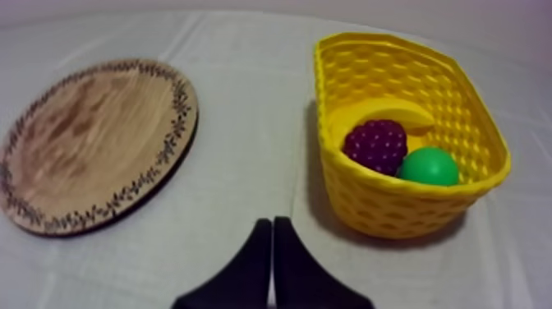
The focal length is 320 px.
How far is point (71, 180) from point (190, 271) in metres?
0.186

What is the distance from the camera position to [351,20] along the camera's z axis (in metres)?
0.576

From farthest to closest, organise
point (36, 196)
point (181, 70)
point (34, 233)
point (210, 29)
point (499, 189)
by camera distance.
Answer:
point (210, 29) → point (181, 70) → point (499, 189) → point (36, 196) → point (34, 233)

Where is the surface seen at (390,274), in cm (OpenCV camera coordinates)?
(9.5, 10.7, 26.3)

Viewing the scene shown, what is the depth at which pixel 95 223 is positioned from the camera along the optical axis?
0.266 meters

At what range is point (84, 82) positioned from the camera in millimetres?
420

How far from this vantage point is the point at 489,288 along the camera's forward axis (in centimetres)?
25.0

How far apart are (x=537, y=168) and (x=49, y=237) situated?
2.064ft

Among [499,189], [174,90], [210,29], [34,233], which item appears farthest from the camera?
[210,29]

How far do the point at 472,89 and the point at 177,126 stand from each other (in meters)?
0.335

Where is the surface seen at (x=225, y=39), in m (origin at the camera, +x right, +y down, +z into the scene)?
(-0.101, -0.199, 0.512)

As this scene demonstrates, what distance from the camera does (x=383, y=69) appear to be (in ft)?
1.220

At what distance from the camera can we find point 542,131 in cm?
41.7

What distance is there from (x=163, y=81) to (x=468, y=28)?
0.583 metres

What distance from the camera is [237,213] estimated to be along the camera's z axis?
0.983 ft

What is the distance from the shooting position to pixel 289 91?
16.67 inches

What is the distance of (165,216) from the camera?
29.1cm

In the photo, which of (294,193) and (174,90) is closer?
(294,193)

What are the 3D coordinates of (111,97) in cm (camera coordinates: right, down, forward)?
(-24.6, -8.3, 40.0)

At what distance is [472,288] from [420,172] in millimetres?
130

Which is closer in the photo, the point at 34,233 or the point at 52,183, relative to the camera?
the point at 34,233

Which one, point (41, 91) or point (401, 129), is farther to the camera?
point (41, 91)

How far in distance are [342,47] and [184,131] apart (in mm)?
204
